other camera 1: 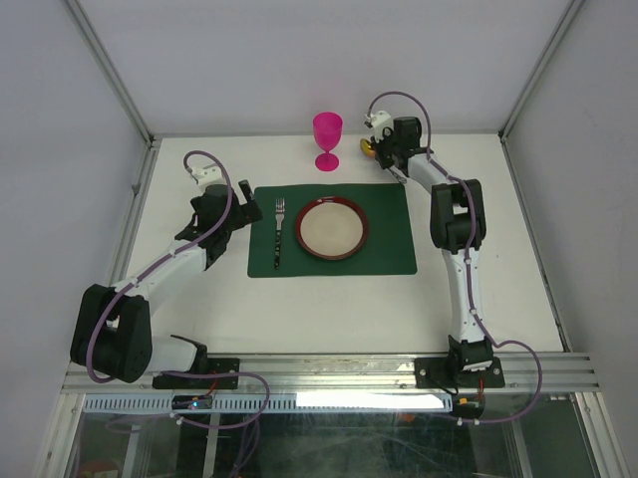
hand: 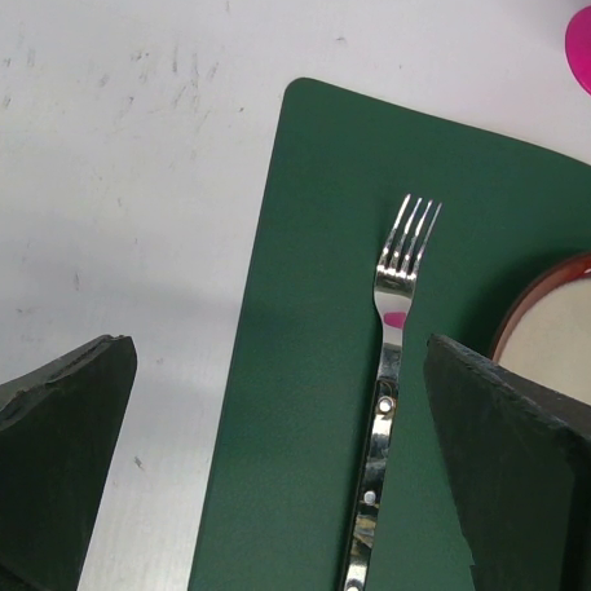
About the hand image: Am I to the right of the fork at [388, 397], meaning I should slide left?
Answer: No
